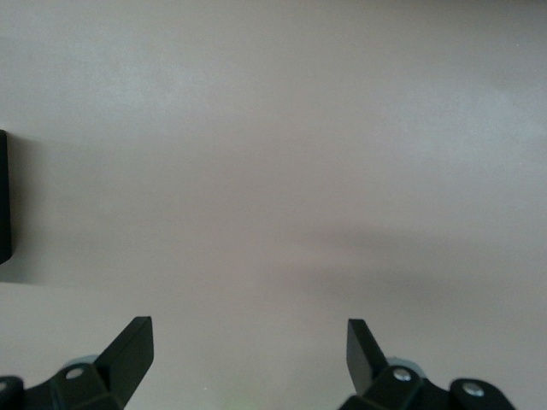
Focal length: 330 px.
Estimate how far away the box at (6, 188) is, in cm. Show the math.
True size ≈ 21.3 cm
Edges: (6, 133), (6, 260)
Size in the image = 260 - 133 = 127 px
Distance = focal length * true size / size in the image = 330 * 21.3 / 127 = 55.3 cm
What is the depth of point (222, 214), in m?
0.568
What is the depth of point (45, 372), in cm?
60.5
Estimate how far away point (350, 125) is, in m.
0.550
